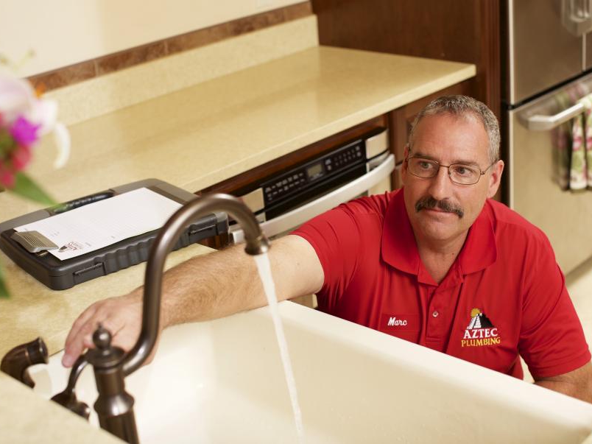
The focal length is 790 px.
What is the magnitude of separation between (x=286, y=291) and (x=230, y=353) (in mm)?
150

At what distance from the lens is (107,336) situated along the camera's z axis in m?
0.84

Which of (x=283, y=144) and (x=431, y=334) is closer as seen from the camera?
(x=431, y=334)

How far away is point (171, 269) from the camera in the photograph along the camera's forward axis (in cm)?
136

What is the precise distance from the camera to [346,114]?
6.97ft

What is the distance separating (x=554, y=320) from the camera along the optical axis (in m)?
1.54

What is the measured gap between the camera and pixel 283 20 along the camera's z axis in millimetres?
2810

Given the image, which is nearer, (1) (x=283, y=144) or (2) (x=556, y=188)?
(1) (x=283, y=144)

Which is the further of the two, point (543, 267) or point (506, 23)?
point (506, 23)

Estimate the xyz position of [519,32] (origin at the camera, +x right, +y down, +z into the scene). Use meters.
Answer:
(0.69, -0.59, 2.43)

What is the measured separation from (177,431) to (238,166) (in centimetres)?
74

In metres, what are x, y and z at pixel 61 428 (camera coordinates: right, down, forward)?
(-0.24, 0.21, 0.82)

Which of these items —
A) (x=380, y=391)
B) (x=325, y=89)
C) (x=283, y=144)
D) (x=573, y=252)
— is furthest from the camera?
(x=573, y=252)

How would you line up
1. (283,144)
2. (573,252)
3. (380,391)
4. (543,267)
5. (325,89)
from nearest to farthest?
(380,391), (543,267), (283,144), (325,89), (573,252)

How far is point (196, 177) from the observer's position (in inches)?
71.1

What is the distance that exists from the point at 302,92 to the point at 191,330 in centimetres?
115

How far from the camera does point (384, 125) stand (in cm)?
228

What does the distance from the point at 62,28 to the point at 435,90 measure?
110 centimetres

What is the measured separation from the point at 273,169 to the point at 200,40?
773 mm

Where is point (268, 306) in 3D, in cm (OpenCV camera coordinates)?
(-5, 15, 137)

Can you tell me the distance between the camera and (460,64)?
249cm

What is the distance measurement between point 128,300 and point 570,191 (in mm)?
2064

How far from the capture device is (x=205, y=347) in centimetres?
142
